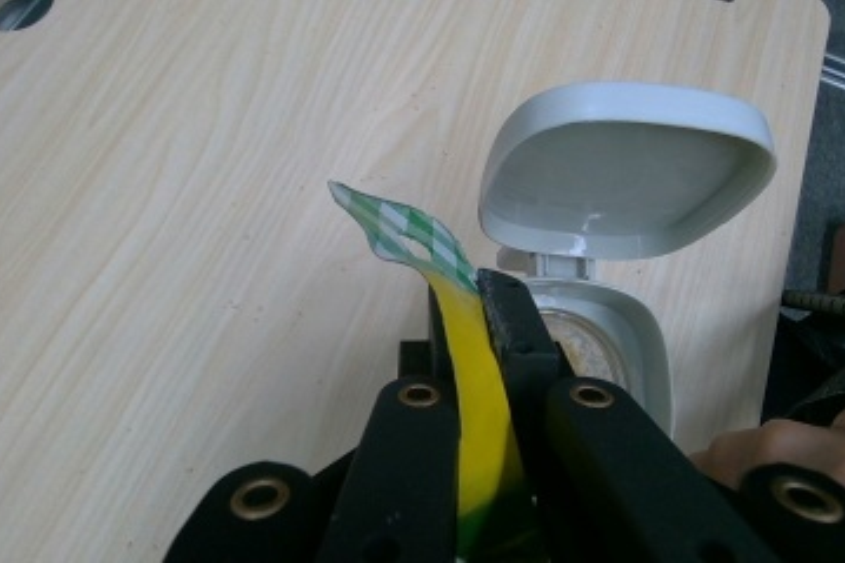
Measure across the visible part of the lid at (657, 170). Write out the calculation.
Real span ≈ 7.2 cm
Opposite edges: (486, 170), (773, 170)
Span in pixels = 773 − 486 = 287 px
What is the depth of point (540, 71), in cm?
33.8
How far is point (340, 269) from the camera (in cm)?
28.9
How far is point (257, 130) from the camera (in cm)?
31.2
